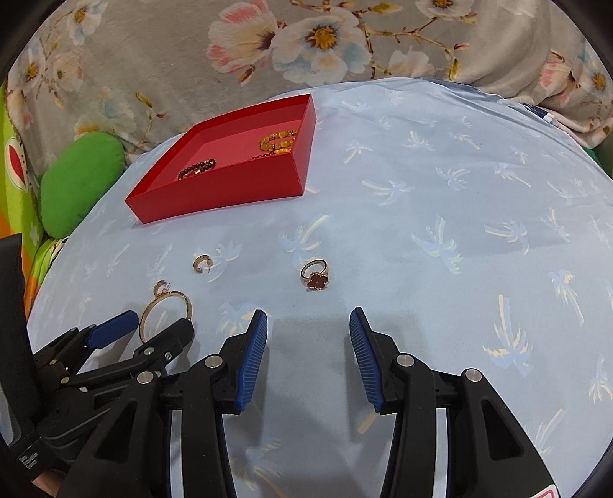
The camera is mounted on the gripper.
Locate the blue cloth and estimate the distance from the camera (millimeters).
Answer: (x=459, y=214), 174mm
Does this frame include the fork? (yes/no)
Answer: no
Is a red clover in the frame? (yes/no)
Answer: yes
